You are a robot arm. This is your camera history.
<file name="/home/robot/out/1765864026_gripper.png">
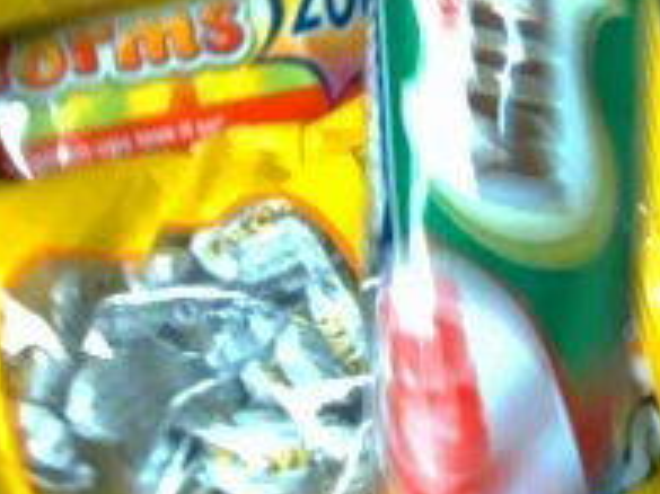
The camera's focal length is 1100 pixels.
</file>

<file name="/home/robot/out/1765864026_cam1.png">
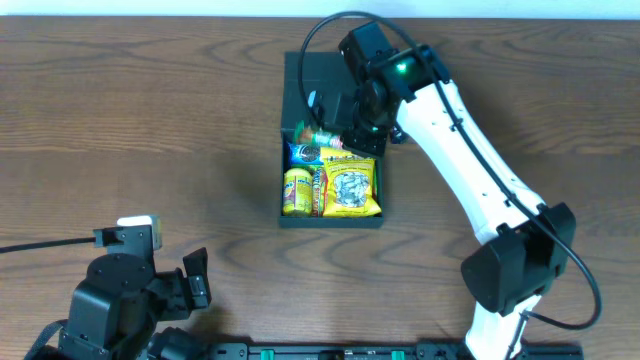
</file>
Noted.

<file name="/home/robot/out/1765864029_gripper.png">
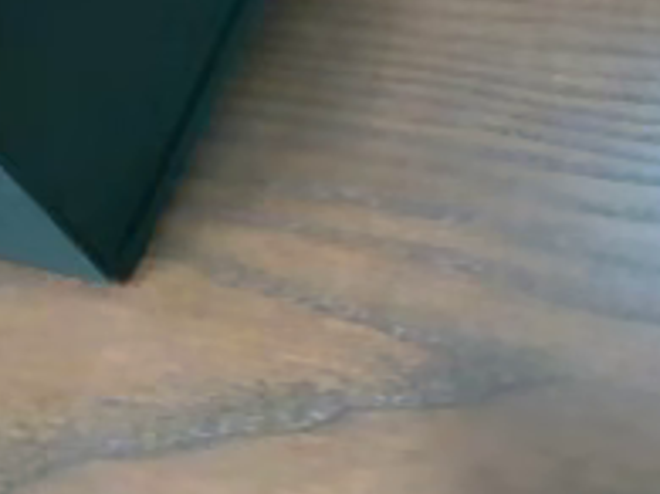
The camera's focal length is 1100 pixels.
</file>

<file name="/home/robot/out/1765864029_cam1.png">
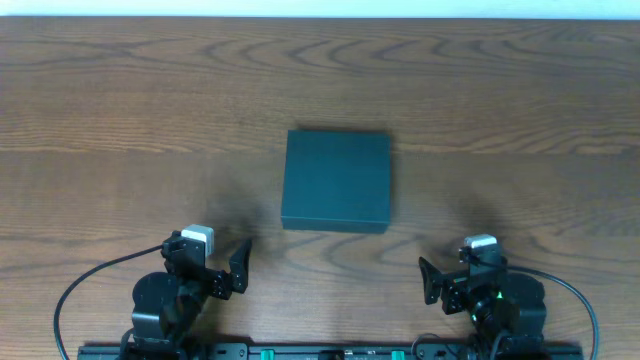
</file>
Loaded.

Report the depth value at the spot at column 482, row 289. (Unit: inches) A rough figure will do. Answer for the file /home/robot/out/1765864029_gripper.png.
~8 inches
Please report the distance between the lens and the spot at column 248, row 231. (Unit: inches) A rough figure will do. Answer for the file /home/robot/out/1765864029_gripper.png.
~9 inches
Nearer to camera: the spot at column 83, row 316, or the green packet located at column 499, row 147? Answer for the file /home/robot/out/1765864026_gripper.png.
The green packet located at column 499, row 147
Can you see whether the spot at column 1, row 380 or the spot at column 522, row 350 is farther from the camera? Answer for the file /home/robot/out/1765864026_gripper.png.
The spot at column 1, row 380
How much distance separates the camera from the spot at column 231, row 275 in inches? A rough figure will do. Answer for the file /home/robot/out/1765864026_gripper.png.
~8 inches
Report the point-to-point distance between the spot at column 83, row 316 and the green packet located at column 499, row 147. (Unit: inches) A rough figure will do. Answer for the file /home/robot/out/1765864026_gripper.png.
~6 inches
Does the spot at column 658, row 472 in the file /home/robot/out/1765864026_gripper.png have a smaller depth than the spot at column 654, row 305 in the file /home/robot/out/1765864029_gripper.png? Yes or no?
No
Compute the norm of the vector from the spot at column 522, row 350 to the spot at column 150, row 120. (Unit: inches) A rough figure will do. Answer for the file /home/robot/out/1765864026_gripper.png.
~7 inches
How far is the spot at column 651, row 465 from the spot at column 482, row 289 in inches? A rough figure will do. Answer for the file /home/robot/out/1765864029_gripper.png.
~2 inches
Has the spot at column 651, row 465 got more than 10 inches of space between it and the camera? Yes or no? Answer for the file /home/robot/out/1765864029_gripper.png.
No
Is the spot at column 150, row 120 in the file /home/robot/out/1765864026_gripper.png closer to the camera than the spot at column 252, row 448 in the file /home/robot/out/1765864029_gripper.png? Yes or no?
No
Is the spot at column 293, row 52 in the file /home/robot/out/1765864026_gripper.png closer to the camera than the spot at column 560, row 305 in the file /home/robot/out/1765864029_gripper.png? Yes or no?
No
